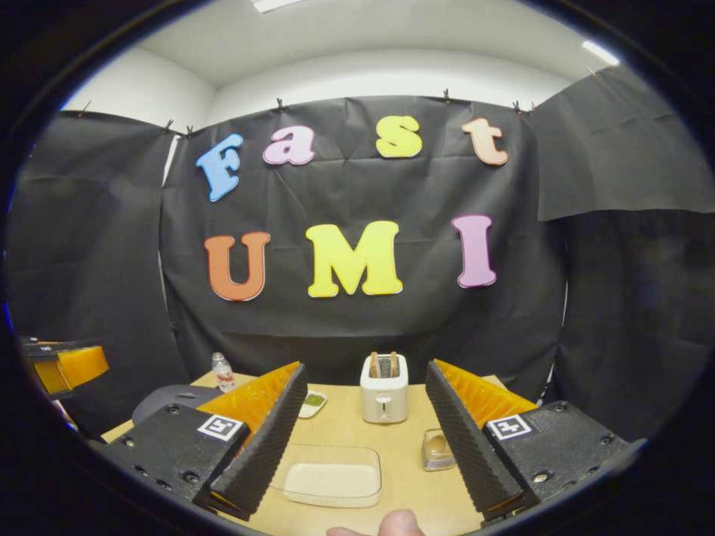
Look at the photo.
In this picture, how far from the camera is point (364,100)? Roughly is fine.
38 inches.
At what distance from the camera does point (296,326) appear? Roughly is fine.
36 inches.
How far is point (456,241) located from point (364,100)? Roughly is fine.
36 inches.
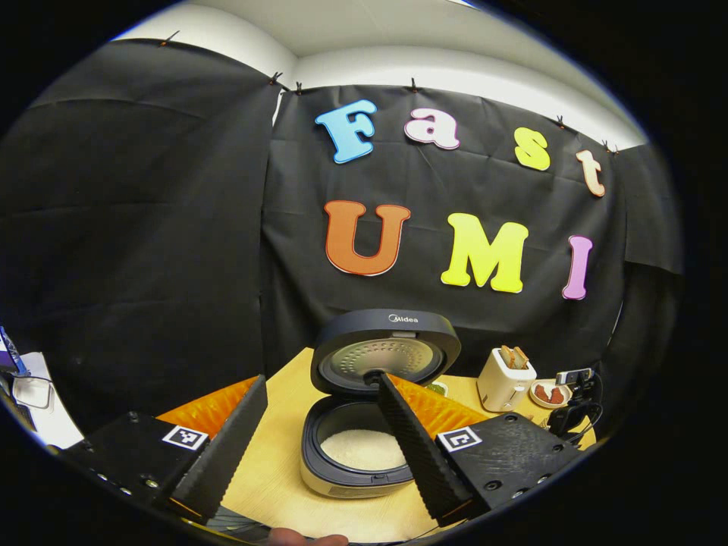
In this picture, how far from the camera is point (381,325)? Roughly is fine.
11 inches.
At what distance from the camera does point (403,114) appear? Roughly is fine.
32 inches.
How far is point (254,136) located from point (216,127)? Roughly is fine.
7 inches.
